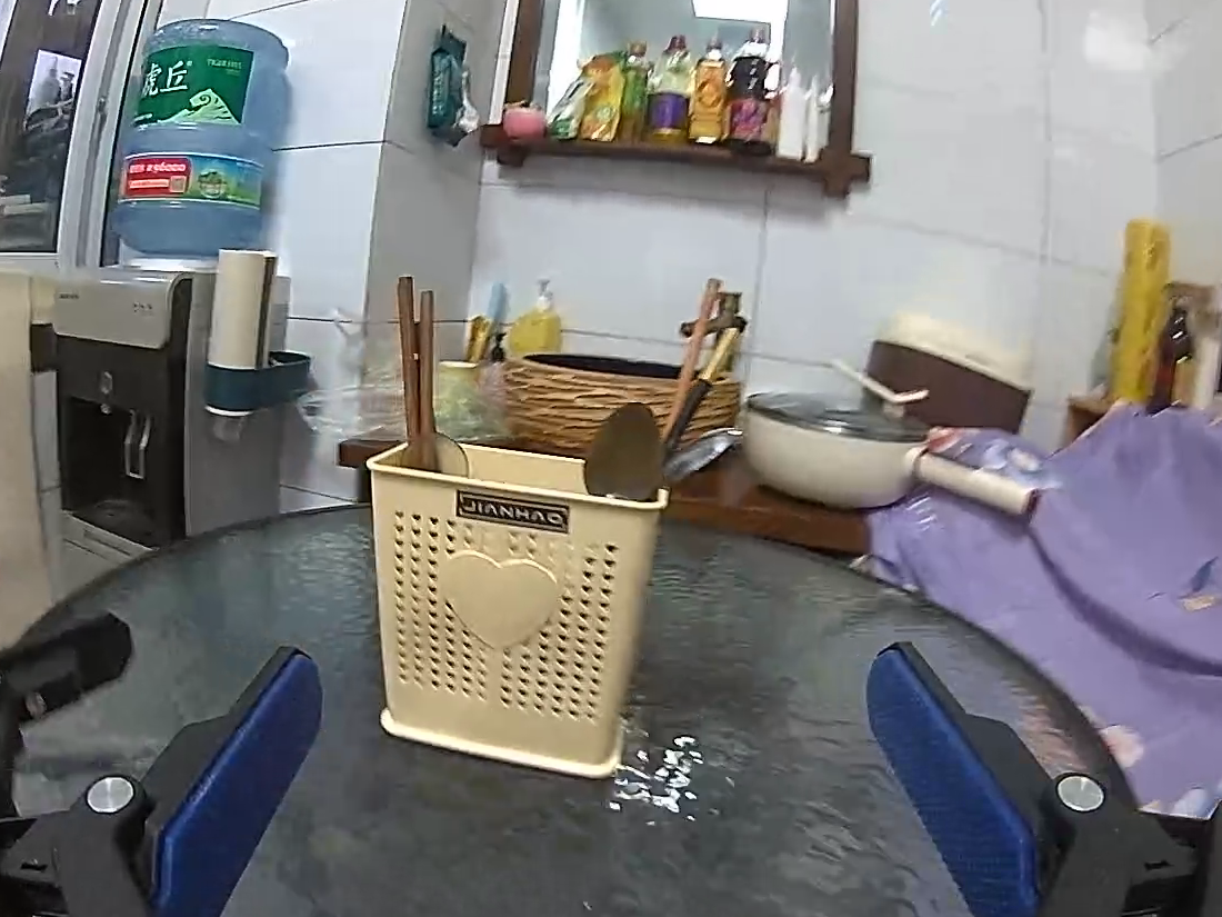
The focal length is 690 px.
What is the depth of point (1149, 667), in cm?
54.7
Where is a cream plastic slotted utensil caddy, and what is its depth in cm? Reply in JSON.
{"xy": [509, 577], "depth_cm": 31.8}
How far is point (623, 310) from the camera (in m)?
1.36
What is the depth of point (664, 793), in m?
0.33
